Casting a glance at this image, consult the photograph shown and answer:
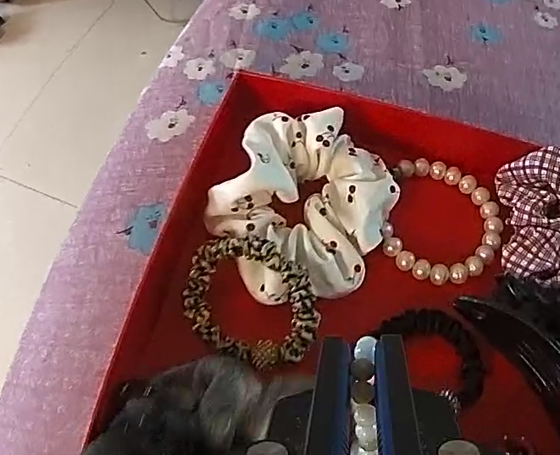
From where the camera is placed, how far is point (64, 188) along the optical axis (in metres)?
1.189

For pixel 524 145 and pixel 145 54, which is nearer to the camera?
pixel 524 145

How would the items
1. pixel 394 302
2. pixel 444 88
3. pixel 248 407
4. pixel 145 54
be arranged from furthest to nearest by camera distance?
1. pixel 145 54
2. pixel 444 88
3. pixel 394 302
4. pixel 248 407

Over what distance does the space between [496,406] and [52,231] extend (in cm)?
112.5

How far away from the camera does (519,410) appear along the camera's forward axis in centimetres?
20.9

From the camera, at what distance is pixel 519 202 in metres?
0.225

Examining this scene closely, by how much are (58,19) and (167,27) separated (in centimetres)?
39.7

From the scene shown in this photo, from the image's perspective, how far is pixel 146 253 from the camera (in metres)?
0.244

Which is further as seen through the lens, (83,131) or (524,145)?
(83,131)

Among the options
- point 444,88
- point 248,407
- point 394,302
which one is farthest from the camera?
point 444,88

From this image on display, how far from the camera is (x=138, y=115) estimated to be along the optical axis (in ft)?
0.959

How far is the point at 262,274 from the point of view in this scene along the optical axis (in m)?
0.222

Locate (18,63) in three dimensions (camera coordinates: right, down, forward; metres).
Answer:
(-0.817, -0.485, 1.397)

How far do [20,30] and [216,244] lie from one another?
1628 millimetres

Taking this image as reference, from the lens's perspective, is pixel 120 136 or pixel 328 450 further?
pixel 120 136

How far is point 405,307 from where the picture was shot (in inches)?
9.15

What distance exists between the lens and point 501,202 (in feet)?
0.833

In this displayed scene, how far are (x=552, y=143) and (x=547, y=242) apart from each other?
3.71 inches

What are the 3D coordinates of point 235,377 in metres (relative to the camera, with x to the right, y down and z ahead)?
(-0.017, 0.054, 0.185)

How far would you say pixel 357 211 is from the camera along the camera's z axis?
0.736 feet

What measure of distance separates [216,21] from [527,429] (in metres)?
0.298

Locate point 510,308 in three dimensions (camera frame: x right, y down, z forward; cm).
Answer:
(9.2, 3.4, 19.5)

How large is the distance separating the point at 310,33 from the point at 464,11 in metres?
0.117
